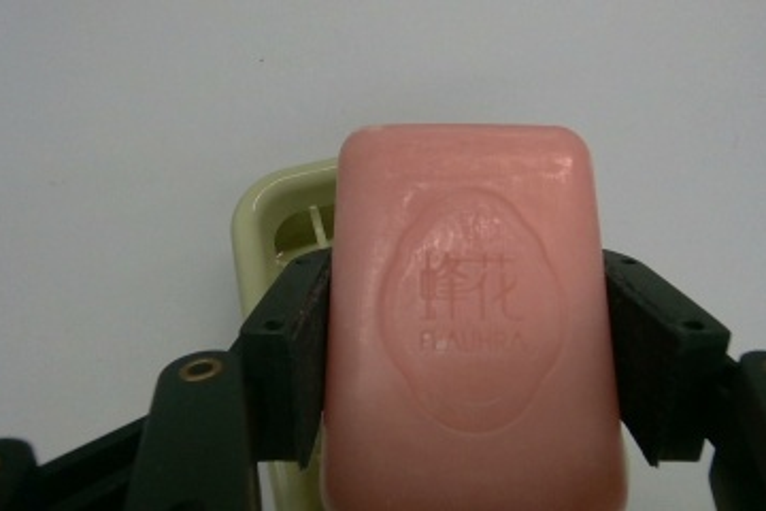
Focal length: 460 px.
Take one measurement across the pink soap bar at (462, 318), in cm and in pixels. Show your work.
Physical size ≈ 4.6 cm
Edge pixels: (330, 318), (607, 318)
Apparent size = 607 - 330 = 277 px
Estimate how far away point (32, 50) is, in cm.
21.2
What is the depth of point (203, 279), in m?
0.16
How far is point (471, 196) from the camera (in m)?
0.08
